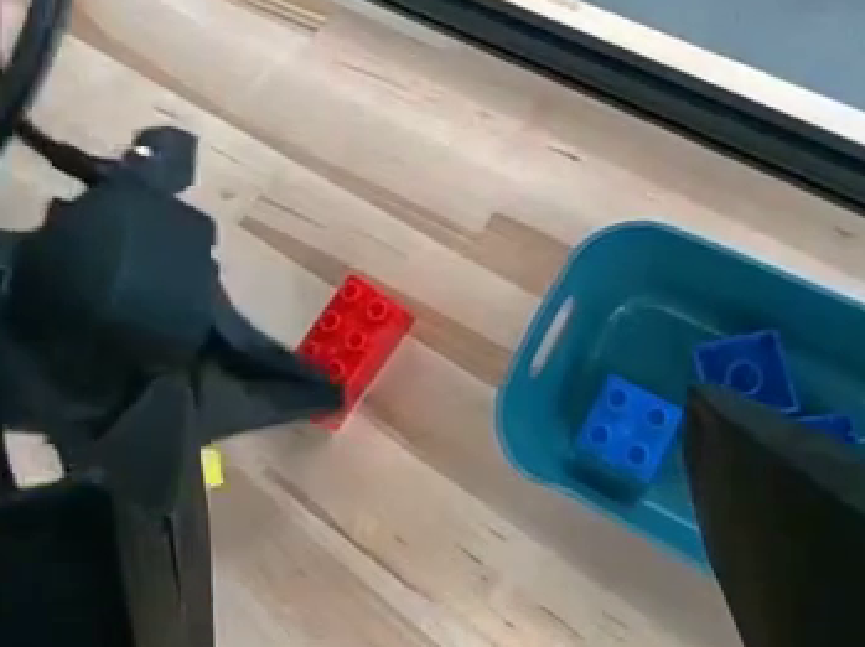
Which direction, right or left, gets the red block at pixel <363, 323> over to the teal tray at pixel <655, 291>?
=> right
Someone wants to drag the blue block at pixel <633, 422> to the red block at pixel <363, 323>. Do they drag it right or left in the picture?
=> left
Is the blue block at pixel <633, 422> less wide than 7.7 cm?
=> yes
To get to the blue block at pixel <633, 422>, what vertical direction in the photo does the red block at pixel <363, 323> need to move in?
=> down
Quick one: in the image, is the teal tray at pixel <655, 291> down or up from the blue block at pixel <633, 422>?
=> up
